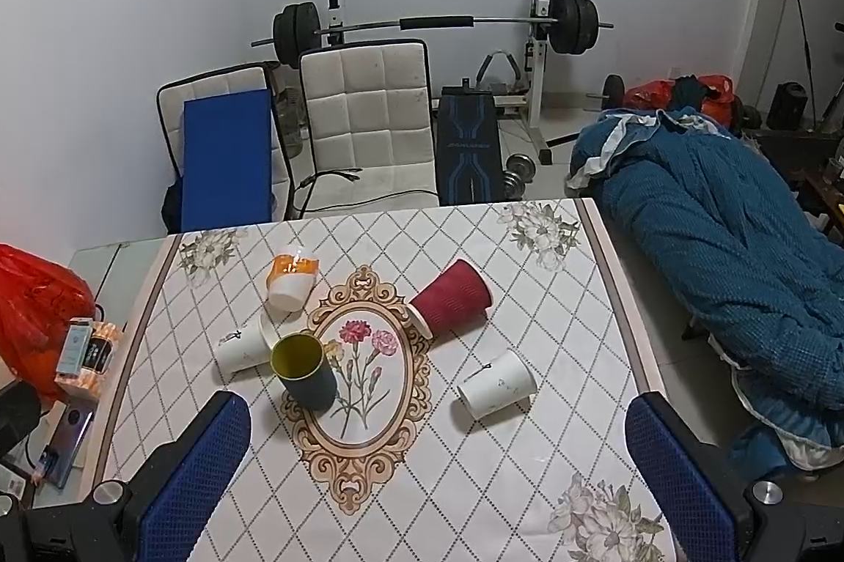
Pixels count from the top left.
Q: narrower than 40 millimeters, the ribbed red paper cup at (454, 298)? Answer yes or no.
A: No
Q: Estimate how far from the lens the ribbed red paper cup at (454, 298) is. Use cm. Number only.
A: 65.5
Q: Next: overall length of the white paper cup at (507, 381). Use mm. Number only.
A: 93
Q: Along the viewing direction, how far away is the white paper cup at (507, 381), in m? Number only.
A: 0.568
